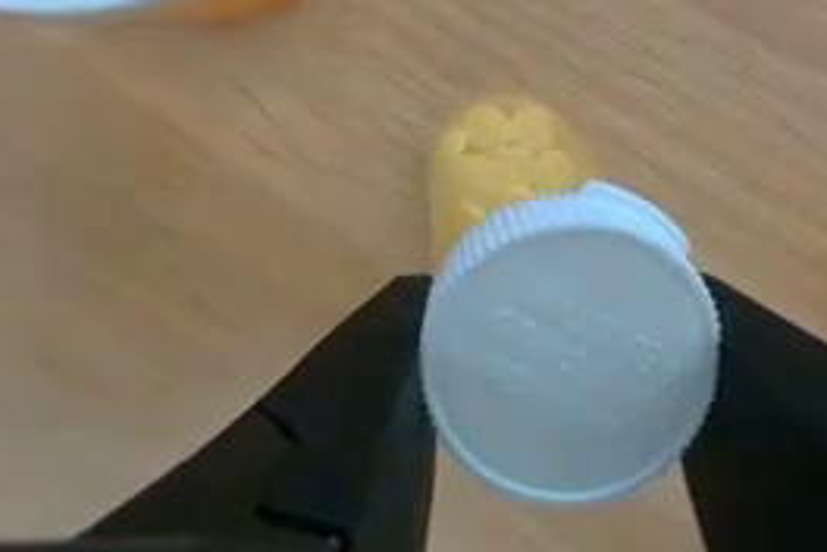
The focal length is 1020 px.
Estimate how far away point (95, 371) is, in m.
0.147
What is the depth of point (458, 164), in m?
0.143
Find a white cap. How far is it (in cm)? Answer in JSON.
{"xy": [571, 330], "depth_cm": 8.8}
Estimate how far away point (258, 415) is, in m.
0.073
